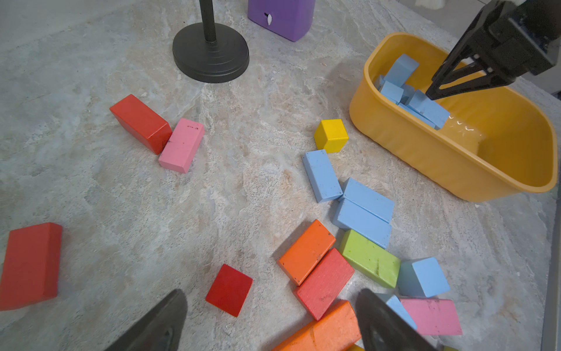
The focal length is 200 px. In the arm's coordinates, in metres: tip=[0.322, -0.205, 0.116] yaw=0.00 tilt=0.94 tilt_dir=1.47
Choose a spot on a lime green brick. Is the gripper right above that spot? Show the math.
Lime green brick: at (369, 259)
Where the gripper would land: (259, 291)
Offset right in the picture ≈ 0.108 m
Offset up in the picture ≈ 0.026 m
Picture right, in the arm's axes = (cos(yaw), sin(yaw)) = (cos(0.00), sin(0.00)) = (1.000, 0.000)
Picture up, in the arm's axes = (-sin(yaw), cos(yaw)) = (0.000, 1.000)
Move = offset right × picture right + offset up × picture up = 0.108 × (1.000, 0.000) + 0.026 × (0.000, 1.000) = (0.108, 0.026) m
Goal = tip + move = (0.322, -0.205) + (0.108, 0.026) = (0.430, -0.179) m
Length of the move = √(0.108² + 0.026²) = 0.111 m
Lined up (within 0.02 m)? 0.111 ≥ 0.02, so no
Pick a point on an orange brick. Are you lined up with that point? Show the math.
Orange brick: at (304, 254)
Where the gripper would land: (259, 291)
Offset right in the picture ≈ 0.042 m
Offset up in the picture ≈ 0.029 m
Picture right, in the arm's axes = (cos(yaw), sin(yaw)) = (cos(0.00), sin(0.00)) = (1.000, 0.000)
Picture up, in the arm's axes = (-sin(yaw), cos(yaw)) = (0.000, 1.000)
Move = offset right × picture right + offset up × picture up = 0.042 × (1.000, 0.000) + 0.029 × (0.000, 1.000) = (0.042, 0.029) m
Goal = tip + move = (0.322, -0.205) + (0.042, 0.029) = (0.364, -0.176) m
Length of the move = √(0.042² + 0.029²) = 0.051 m
Lined up (within 0.02 m)? 0.051 ≥ 0.02, so no
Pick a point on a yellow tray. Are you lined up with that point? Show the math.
Yellow tray: at (476, 167)
Where the gripper would land: (259, 291)
Offset right in the picture ≈ 0.228 m
Offset up in the picture ≈ 0.110 m
Picture right, in the arm's axes = (cos(yaw), sin(yaw)) = (cos(0.00), sin(0.00)) = (1.000, 0.000)
Picture up, in the arm's axes = (-sin(yaw), cos(yaw)) = (0.000, 1.000)
Move = offset right × picture right + offset up × picture up = 0.228 × (1.000, 0.000) + 0.110 × (0.000, 1.000) = (0.228, 0.110) m
Goal = tip + move = (0.322, -0.205) + (0.228, 0.110) = (0.550, -0.095) m
Length of the move = √(0.228² + 0.110²) = 0.253 m
Lined up (within 0.02 m)? 0.253 ≥ 0.02, so no
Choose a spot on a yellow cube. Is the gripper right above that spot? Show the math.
Yellow cube: at (332, 137)
Where the gripper would land: (259, 291)
Offset right in the picture ≈ 0.080 m
Offset up in the picture ≈ 0.152 m
Picture right, in the arm's axes = (cos(yaw), sin(yaw)) = (cos(0.00), sin(0.00)) = (1.000, 0.000)
Picture up, in the arm's axes = (-sin(yaw), cos(yaw)) = (0.000, 1.000)
Move = offset right × picture right + offset up × picture up = 0.080 × (1.000, 0.000) + 0.152 × (0.000, 1.000) = (0.080, 0.152) m
Goal = tip + move = (0.322, -0.205) + (0.080, 0.152) = (0.402, -0.053) m
Length of the move = √(0.080² + 0.152²) = 0.172 m
Lined up (within 0.02 m)? 0.172 ≥ 0.02, so no
